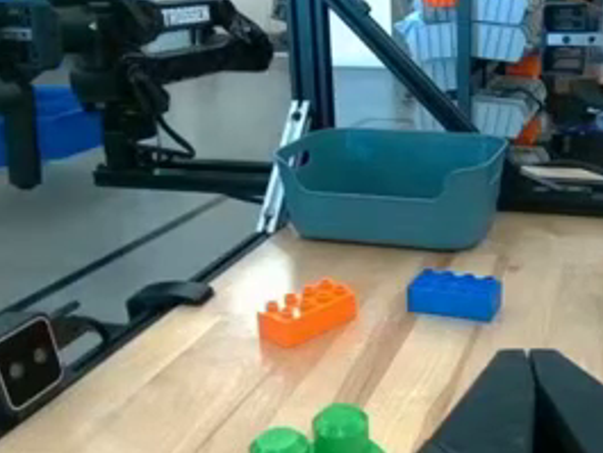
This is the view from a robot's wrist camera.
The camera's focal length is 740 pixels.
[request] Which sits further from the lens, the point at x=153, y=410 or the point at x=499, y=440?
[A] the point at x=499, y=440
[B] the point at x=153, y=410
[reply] B
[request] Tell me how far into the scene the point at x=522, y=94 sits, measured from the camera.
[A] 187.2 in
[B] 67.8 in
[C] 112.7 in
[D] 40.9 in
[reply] C
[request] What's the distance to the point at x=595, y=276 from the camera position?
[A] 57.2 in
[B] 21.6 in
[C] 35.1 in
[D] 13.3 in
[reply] B
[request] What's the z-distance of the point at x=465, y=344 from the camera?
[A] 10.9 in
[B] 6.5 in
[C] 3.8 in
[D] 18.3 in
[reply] D
